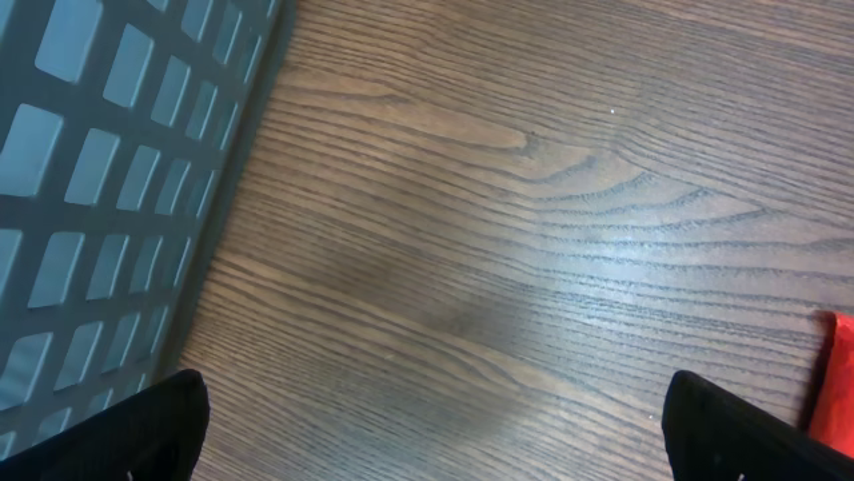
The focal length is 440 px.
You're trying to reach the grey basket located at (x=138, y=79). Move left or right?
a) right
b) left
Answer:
b)
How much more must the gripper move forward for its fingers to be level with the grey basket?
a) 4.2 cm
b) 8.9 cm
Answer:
b)
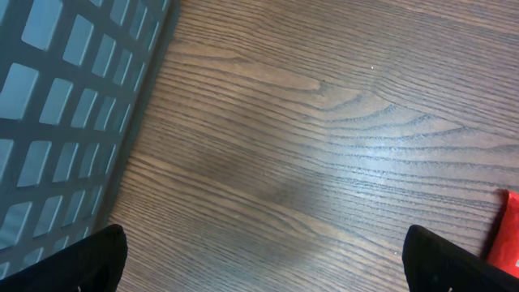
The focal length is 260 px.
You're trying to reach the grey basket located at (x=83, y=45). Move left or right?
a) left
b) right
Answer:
a)
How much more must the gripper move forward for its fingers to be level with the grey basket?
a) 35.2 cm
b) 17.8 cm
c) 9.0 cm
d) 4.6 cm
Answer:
c)
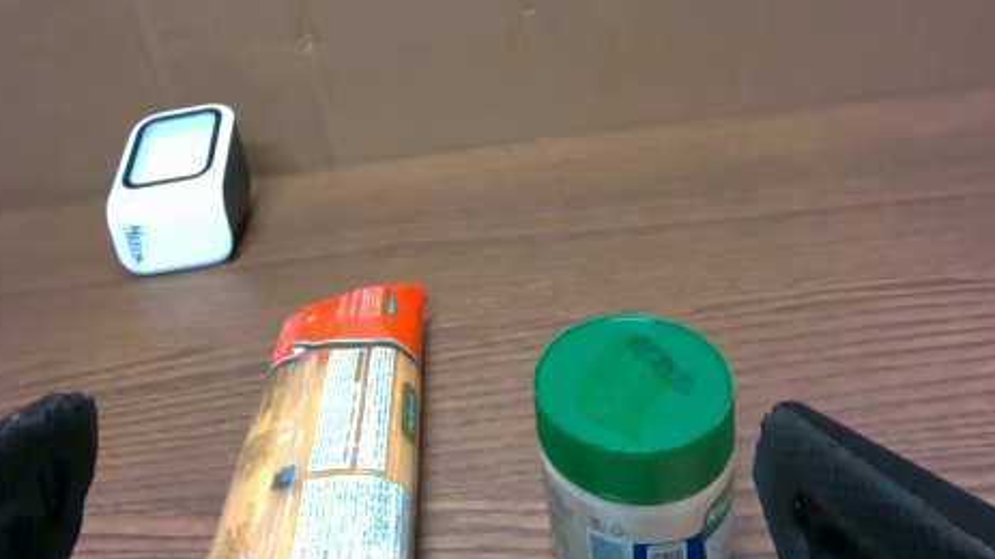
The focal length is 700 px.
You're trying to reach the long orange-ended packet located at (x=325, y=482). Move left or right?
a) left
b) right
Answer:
a)
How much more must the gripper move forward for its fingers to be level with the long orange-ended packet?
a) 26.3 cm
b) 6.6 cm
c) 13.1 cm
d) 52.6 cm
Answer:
c)
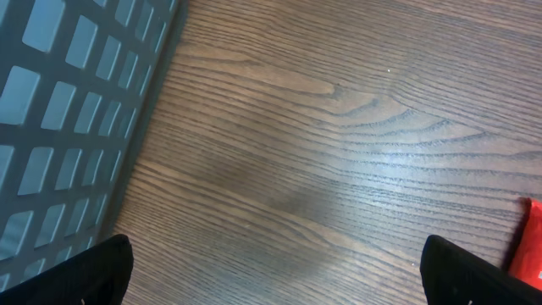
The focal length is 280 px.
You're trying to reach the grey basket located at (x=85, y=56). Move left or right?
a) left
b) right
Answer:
a)
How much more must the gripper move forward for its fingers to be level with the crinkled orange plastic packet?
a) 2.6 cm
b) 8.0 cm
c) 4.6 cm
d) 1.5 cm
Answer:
b)
